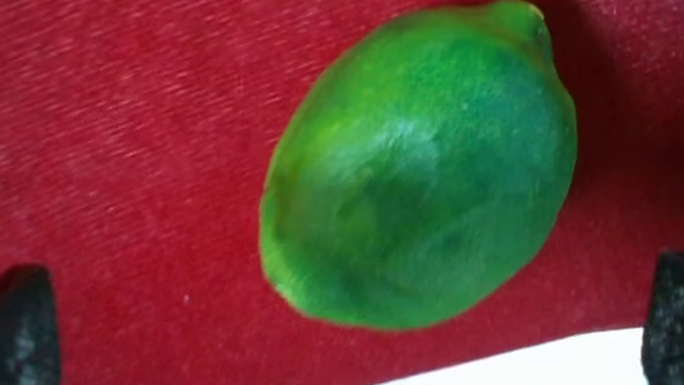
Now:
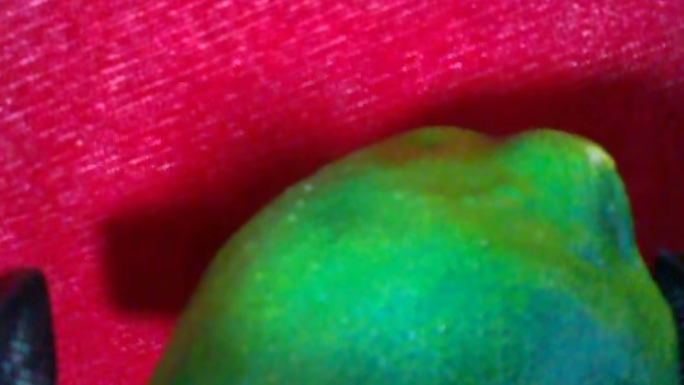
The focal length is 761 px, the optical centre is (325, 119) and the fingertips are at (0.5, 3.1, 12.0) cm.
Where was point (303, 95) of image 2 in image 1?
out of view
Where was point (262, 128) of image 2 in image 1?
[341, 19]
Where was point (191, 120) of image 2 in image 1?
[298, 13]
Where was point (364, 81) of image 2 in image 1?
out of view
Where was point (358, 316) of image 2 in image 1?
[413, 60]
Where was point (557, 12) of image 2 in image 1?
out of view
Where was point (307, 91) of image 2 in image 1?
out of view
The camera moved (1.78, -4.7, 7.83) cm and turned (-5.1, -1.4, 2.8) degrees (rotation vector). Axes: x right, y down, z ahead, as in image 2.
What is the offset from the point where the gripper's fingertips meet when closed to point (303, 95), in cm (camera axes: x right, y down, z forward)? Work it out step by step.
Match in image 1: out of view, so can't triangulate
Estimated depth ≈ 12.0 cm
Right of the camera = (x - centre x) × depth / focal length = (303 - 325) × 12.0 / 761 = -0.3 cm
Down from the camera = (y - centre y) × depth / focal length = (95 - 119) × 12.0 / 761 = -0.4 cm
Offset = (right, down, depth) - fingertips = (-0.3, -0.4, 12.0) - (0.5, 3.1, 12.0) = (-0.8, -3.5, 0.0) cm
Would the fingertips close on that exact spot? no
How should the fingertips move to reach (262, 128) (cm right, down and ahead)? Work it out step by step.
Match in image 1: (341, 19)
Lens distortion: small
Corrected for the turn = (341, 19) rotated by (5.1, 1.4, -2.8) degrees = (353, -52)
Parallax in y = -52 - 128 = -180 px
Pixels from centre = -52 - 119 = -171 px
Depth = (focal length × move down - pixels from centre × move ahead) / parallax = (761 × (-4.7) - (-171) × 7.83) / (-180) = (-3576.7 - (-1338.93)) / (-180) = -2237.77 / (-180) = 12.4 cm
Right of the camera = (x - centre x) × depth / focal length = (262 - 325) × 12.4 / 761 = -1.0 cm
Down from the camera = (y - centre y) × depth / focal length = (128 - 119) × 12.4 / 761 = 0.1 cm
Offset = (right, down, depth) - fingertips = (-1.0, 0.1, 12.4) - (0.5, 3.1, 12.0) = (-1.5, -3.0, 0.4) cm
Would the fingertips close on that exact spot? no
